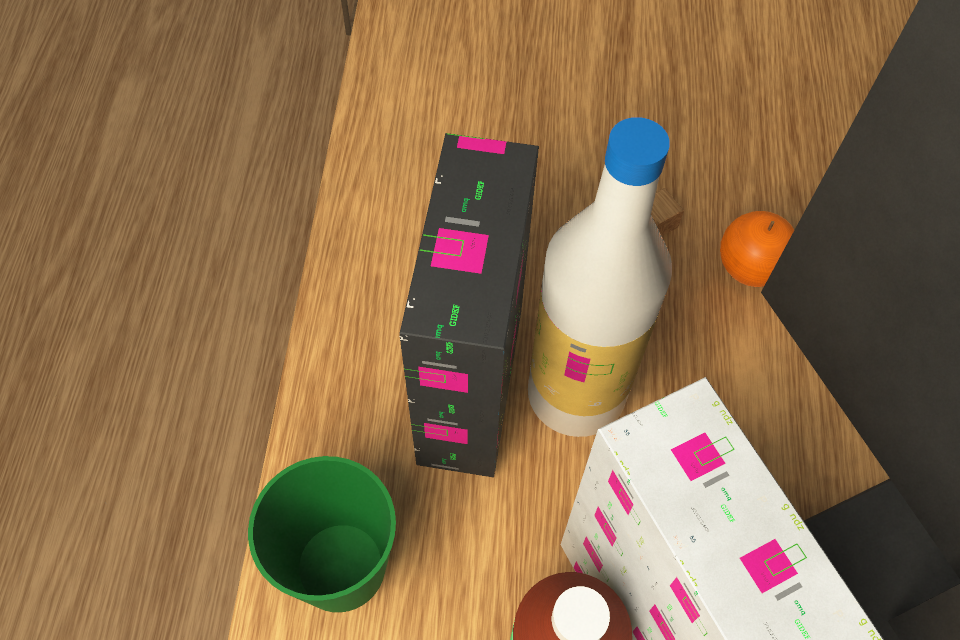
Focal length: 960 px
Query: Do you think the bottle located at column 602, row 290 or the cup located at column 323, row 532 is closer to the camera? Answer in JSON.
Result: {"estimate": "bottle"}
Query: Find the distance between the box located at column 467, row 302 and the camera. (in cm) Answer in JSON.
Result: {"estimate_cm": 53.5}
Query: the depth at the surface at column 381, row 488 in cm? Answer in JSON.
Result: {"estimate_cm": 59.8}
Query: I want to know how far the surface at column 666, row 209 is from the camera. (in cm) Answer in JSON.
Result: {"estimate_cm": 79.1}
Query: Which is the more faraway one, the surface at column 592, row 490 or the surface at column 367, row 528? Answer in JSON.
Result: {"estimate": "surface at column 367, row 528"}
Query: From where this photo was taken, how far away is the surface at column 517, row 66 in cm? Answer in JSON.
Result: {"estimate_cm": 89.8}
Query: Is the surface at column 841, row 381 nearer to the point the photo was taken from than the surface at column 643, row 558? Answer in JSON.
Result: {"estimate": false}
